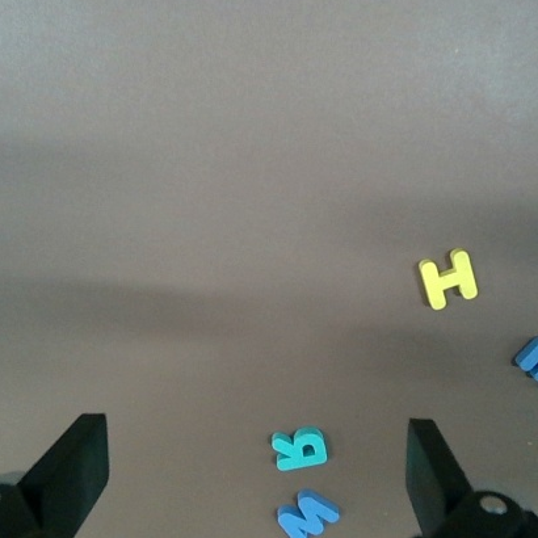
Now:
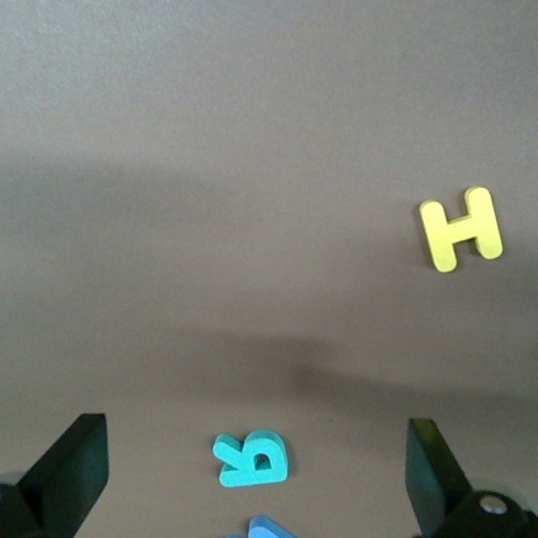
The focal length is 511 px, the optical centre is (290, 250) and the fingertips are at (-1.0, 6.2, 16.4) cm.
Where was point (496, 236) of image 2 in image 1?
[473, 284]
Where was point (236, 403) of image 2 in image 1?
[287, 408]
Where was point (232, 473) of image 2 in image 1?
[286, 460]
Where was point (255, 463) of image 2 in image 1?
[303, 451]
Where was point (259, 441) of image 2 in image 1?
[305, 436]
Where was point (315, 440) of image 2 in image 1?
[346, 431]
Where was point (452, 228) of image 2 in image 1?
[442, 280]
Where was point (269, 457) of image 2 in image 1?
[314, 446]
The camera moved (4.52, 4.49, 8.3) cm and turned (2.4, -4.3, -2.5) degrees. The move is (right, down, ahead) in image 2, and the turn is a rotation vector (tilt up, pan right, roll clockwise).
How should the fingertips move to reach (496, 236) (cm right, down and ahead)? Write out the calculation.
In image 1: (473, 284)
Lens distortion: small
Corrected for the turn = (473, 284) rotated by (-2.4, 4.3, 2.5) degrees = (516, 316)
Disparity in y = 316 - 236 = 80 px
Pixels from centre = 316 - 250 = 66 px
Depth = (focal length * move down - pixels from centre * move ahead) / disparity = (511 * 4.49 - 66 * 8.3) / 80 = (2294.39 - 547.8) / 80 = 1746.59 / 80 = 21.8 cm
Right of the camera = (x - centre x) * depth / focal length = (496 - 290) * 21.8 / 511 = 8.8 cm
Down from the camera = (y - centre y) * depth / focal length = (236 - 250) * 21.8 / 511 = -0.6 cm
From the fingertips = (right, down, depth) - fingertips = (8.8, -0.6, 21.8) - (-1.0, 6.2, 16.4) = (9.8, -6.8, 5.4) cm
Between the fingers? no
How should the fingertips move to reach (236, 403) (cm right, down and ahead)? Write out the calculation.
In image 1: (287, 408)
Lens distortion: small
Corrected for the turn = (287, 408) rotated by (-2.4, 4.3, 2.5) degrees = (318, 433)
Disparity in x = 318 - 236 = 82 px
Pixels from centre = 318 - 290 = 28 px
Depth = (focal length * move right - pixels from centre * move ahead) / disparity = (511 * 4.52 - 28 * 8.3) / 82 = (2309.72 - 232.4) / 82 = 2077.32 / 82 = 25.3 cm
Right of the camera = (x - centre x) * depth / focal length = (236 - 290) * 25.3 / 511 = -2.7 cm
Down from the camera = (y - centre y) * depth / focal length = (403 - 250) * 25.3 / 511 = 7.6 cm
From the fingertips = (right, down, depth) - fingertips = (-2.7, 7.6, 25.3) - (-1.0, 6.2, 16.4) = (-1.7, 1.4, 8.9) cm
Between the fingers? no
